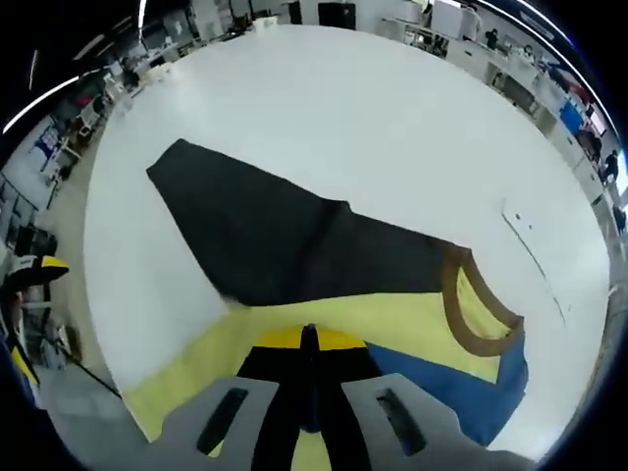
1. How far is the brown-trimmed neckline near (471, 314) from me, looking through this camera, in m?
Roughly 0.145 m.
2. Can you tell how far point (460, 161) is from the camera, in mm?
Looks like 221 mm.
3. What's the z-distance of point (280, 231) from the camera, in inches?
It's about 7.8 in away.
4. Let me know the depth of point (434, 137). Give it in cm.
24.0 cm from the camera.
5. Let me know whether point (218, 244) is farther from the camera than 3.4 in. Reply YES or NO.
YES.
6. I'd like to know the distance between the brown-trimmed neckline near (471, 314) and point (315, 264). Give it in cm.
The distance is about 16.3 cm.
